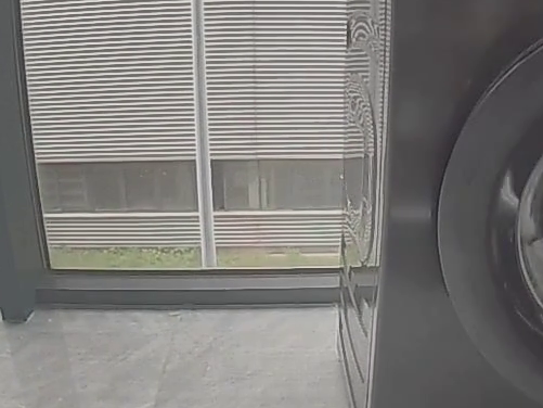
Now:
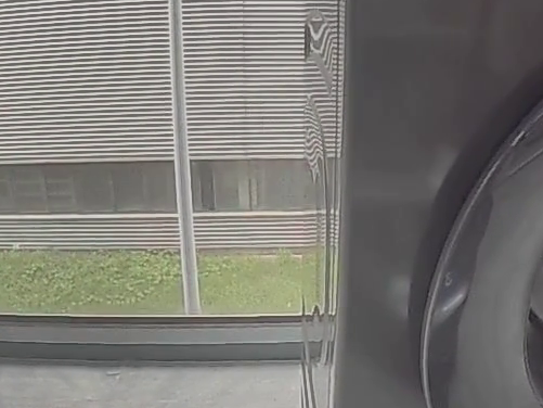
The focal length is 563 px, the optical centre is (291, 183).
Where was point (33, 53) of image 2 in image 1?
[112, 44]
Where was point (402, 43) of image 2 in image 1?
[425, 31]
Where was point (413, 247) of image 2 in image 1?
[432, 161]
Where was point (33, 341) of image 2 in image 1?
[103, 289]
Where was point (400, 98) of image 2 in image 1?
[424, 64]
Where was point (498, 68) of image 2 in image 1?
[484, 47]
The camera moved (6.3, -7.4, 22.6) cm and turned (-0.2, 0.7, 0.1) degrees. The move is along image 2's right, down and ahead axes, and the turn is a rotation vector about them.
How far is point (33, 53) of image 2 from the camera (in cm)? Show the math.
In image 1: (112, 44)
Lens distortion: too large to triangulate
Depth by eye ≈ 96.8 cm
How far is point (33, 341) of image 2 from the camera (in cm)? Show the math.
In image 1: (103, 289)
Lens distortion: too large to triangulate
Depth by eye ≈ 107.3 cm
